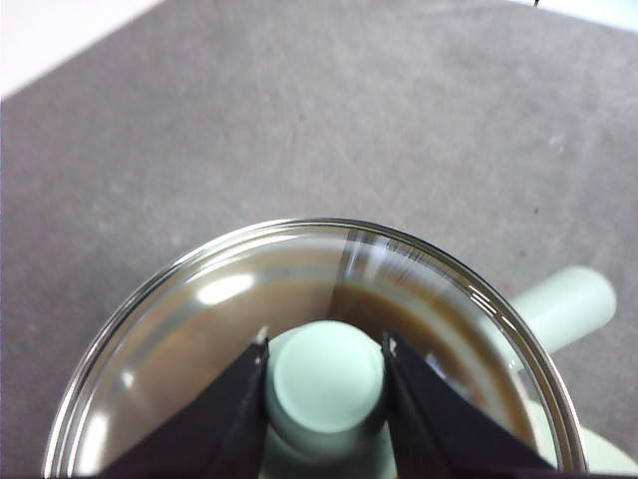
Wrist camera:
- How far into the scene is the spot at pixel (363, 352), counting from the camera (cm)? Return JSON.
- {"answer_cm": 10.8}
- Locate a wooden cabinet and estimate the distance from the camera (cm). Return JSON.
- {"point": null, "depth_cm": null}
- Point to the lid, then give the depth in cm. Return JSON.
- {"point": [299, 298], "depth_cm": 17.5}
